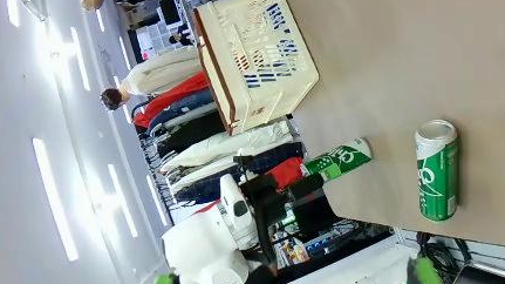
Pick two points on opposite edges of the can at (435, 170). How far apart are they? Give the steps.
Physical size ≈ 5.0 cm
Edge pixels: (418, 170), (457, 170)
Apparent size = 457 − 418 = 39 px
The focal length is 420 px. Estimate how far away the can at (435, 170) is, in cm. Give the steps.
Depth = focal length × physical size ÷ apparent size = 420 × 5.0 ÷ 39 = 53.8 cm
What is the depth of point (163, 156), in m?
2.223
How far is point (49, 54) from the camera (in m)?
4.295
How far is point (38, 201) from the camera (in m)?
2.873
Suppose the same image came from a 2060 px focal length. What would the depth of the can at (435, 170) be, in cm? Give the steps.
Depth = focal length × physical size ÷ apparent size = 2060 × 5.0 ÷ 39 = 264.1 cm
